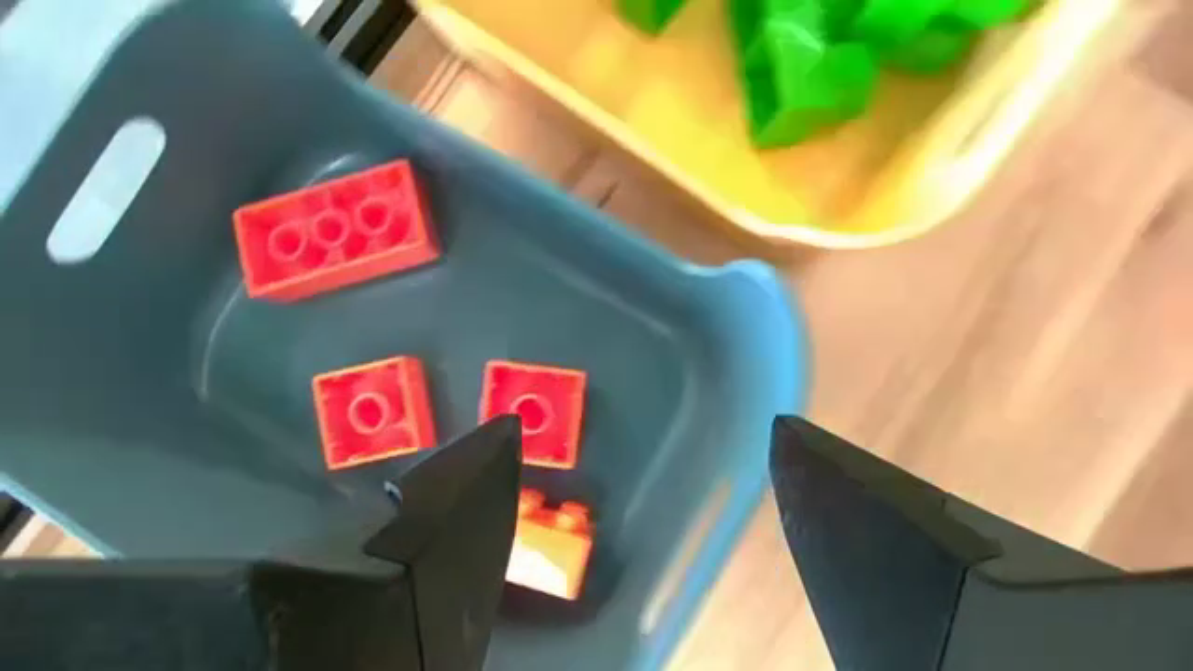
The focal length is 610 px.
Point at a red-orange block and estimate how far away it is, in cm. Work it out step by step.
Pixel: (535, 392)
Endpoints: (479, 408), (579, 420)
Apparent span = sqrt((579 - 479)**2 + (420 - 408)**2) = 101 px
True span ~ 3.4 cm
Distance = focal length * true span / apparent span = 610 * 3.4 / 101 = 20.5 cm
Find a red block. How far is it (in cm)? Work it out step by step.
Pixel: (332, 233)
Endpoints: (240, 261), (425, 208)
Apparent span = sqrt((425 - 240)**2 + (261 - 208)**2) = 192 px
True span ~ 6.8 cm
Distance = focal length * true span / apparent span = 610 * 6.8 / 192 = 21.6 cm
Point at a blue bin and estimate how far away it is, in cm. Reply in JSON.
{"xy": [159, 437], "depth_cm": 20.0}
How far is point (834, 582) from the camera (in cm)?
8.4
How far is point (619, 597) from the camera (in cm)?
20.1
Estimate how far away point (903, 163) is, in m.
0.212
